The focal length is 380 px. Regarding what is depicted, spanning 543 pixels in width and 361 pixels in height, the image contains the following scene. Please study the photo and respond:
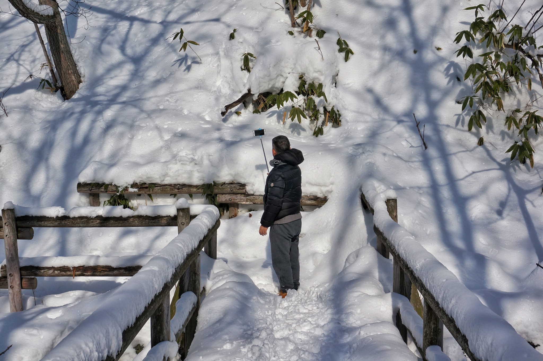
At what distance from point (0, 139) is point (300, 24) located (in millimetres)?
7233

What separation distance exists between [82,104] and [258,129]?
5.24 meters

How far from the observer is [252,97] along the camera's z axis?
333 inches

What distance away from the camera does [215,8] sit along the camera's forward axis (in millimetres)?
10758

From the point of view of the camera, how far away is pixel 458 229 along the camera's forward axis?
5.54m

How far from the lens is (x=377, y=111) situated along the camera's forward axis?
26.7ft

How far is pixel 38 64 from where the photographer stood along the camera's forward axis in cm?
1016

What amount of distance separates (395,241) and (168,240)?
4290 millimetres

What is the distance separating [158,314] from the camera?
2365 millimetres

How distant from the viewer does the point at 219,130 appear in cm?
768

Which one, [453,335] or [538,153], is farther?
[538,153]

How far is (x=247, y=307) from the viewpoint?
3.72m

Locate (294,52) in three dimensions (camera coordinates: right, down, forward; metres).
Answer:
(0.52, -2.86, 8.51)

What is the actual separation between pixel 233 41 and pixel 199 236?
724 centimetres

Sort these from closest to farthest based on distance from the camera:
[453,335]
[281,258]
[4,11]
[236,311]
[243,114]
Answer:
1. [453,335]
2. [236,311]
3. [281,258]
4. [243,114]
5. [4,11]

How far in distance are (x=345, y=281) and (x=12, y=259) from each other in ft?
13.4

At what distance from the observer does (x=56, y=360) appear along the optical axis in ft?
4.16

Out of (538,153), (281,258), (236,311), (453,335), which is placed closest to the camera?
(453,335)

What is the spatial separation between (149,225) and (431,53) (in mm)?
7374

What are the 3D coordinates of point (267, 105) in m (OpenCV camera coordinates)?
(-0.08, -1.66, 8.42)

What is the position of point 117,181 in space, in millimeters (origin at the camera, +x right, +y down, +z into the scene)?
(-2669, 23, 6629)

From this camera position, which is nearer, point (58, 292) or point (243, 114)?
point (58, 292)

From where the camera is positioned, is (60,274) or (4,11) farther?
(4,11)
